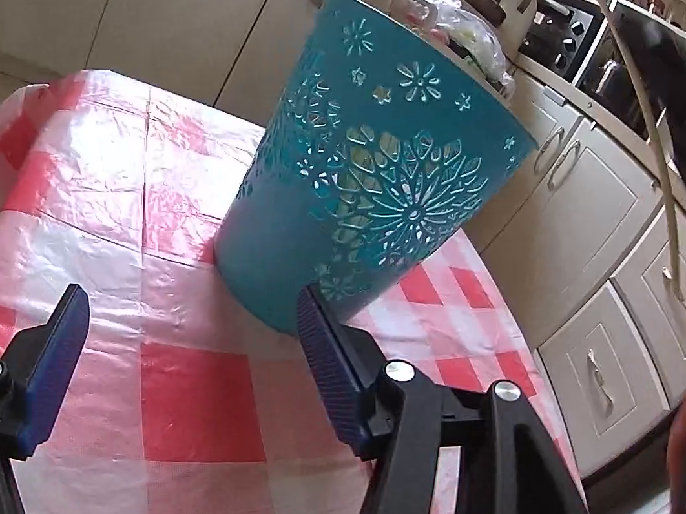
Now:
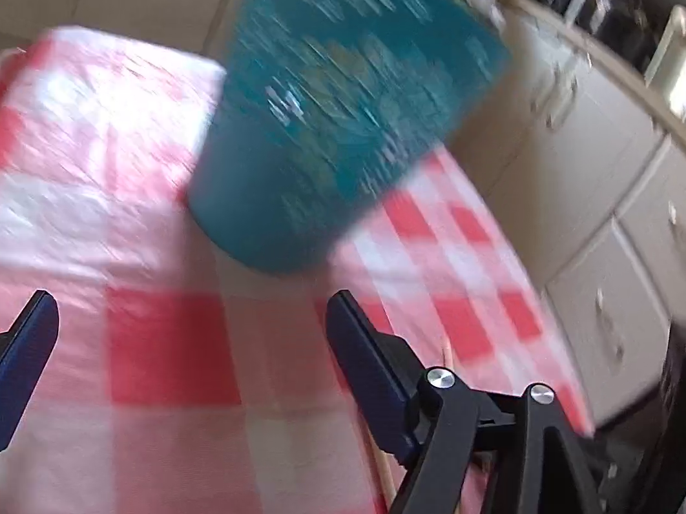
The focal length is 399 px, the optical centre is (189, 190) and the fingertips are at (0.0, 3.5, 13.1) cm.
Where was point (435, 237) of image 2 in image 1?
[441, 303]
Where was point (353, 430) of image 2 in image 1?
[364, 484]
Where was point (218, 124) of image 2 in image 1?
[253, 187]
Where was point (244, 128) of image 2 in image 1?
[280, 194]
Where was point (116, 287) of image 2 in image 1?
[148, 342]
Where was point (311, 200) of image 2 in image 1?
[339, 268]
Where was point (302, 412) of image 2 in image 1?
[319, 467]
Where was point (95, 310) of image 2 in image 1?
[128, 364]
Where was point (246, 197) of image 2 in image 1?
[278, 262]
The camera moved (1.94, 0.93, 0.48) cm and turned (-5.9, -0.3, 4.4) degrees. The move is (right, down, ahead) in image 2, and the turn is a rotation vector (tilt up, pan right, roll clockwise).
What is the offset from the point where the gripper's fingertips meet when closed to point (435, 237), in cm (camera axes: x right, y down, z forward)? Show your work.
Same point in image 1: (441, 303)
Lens distortion: too large to triangulate
Depth ≈ 29.3 cm
Right of the camera ≈ 21.1 cm
Down from the camera ≈ 4.1 cm
From the fingertips = (right, down, depth) − fingertips = (21.1, 4.1, 29.3) − (0.0, 3.5, 13.1) = (21.1, 0.6, 16.2) cm
If I closed now, would that point be between the fingertips? no
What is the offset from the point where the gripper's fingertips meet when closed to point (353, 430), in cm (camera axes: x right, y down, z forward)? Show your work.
Same point in image 1: (364, 484)
Lens distortion: too large to triangulate
Depth ≈ 14.8 cm
Right of the camera ≈ 7.6 cm
Down from the camera ≈ 11.1 cm
From the fingertips = (right, down, depth) − fingertips = (7.6, 11.1, 14.8) − (0.0, 3.5, 13.1) = (7.6, 7.6, 1.7) cm
If I closed now, would that point be between the fingertips? no
